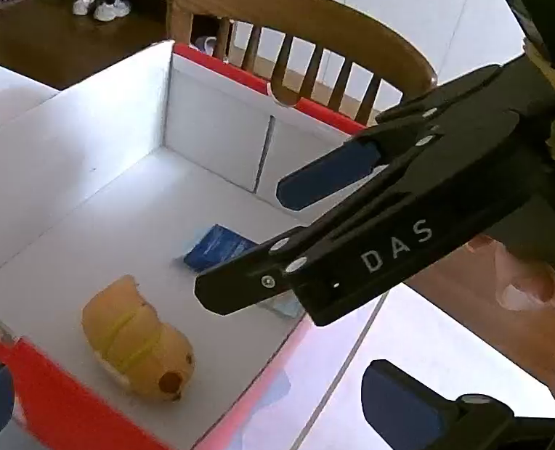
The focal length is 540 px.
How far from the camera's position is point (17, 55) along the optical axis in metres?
1.944

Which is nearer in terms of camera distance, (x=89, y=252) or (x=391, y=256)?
(x=391, y=256)

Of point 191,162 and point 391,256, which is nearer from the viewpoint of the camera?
point 391,256

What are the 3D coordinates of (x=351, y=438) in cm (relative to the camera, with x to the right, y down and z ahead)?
(5.0, 13.3, 31.8)

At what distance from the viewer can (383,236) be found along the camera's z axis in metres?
0.141

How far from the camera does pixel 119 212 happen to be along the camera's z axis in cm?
41.1

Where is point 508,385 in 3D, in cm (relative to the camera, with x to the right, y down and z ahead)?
(18.1, 12.0, 37.5)

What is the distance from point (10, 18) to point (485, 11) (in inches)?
80.44

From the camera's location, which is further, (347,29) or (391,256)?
(347,29)

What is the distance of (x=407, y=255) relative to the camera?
5.57 inches

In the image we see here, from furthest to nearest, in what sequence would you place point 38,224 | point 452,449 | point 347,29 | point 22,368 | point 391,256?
point 347,29 → point 38,224 → point 22,368 → point 391,256 → point 452,449

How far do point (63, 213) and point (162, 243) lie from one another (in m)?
0.081

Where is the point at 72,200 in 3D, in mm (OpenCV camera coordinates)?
(-158, -19, 396)

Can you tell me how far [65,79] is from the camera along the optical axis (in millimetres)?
1872

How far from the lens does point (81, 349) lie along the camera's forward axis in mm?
318

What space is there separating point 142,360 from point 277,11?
653 mm

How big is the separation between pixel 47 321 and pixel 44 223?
84 millimetres

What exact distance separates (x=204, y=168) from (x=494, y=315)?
1.287 metres

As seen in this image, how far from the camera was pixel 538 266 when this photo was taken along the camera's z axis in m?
0.162

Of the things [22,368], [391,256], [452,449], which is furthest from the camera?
[22,368]

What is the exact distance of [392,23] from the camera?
176.4cm

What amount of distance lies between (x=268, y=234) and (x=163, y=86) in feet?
0.491

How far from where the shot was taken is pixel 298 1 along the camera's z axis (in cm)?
77.9
